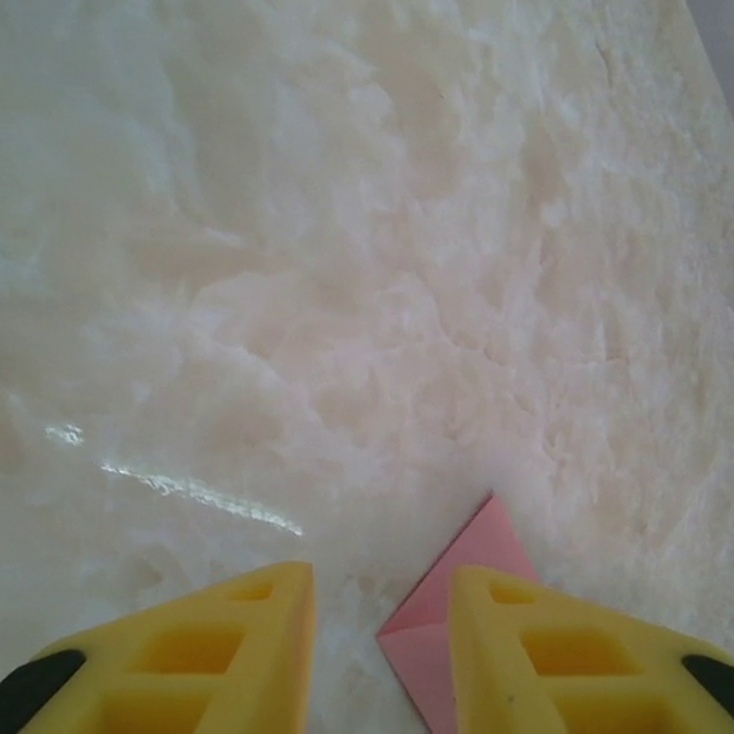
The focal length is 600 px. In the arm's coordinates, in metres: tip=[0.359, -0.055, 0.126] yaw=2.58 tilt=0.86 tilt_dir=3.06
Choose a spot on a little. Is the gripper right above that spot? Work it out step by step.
Little: pixel (424, 655)
Where the gripper would land: (99, 463)
Gap right in the picture ≈ 0.138 m
Gap up in the picture ≈ -0.114 m
Picture right, in the arm's axes = (cos(yaw), sin(yaw)) = (cos(2.58), sin(2.58)) = (-0.846, 0.533)
Picture up, in the arm's axes = (-sin(yaw), cos(yaw)) = (-0.533, -0.846)
Move = gap right · picture right + gap up · picture up = 0.138 · (-0.846, 0.533) + (-0.114) · (-0.533, -0.846) = (-0.056, 0.170) m
New position = tip + move = (0.359, -0.055) + (-0.056, 0.170) = (0.303, 0.115) m
Length of the move = √((-0.056)² + 0.170²) = 0.179 m
Lined up (within 0.02 m)? 0.179 ≥ 0.02, so no
